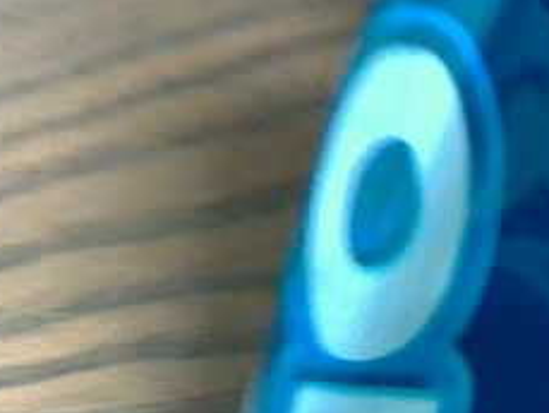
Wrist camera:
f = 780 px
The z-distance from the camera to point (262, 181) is 11.9 centimetres.
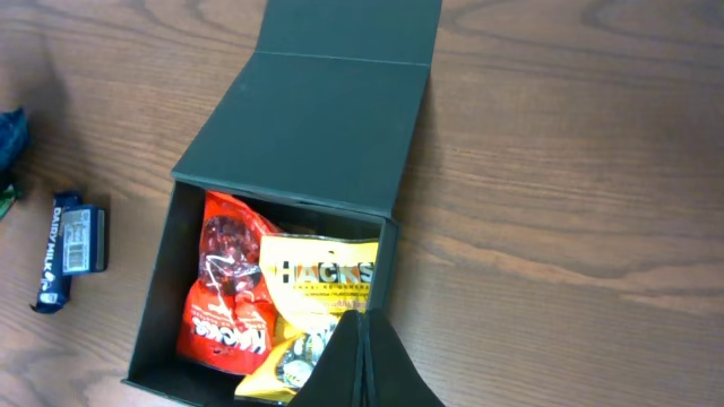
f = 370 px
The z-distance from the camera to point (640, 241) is 31.3 centimetres.
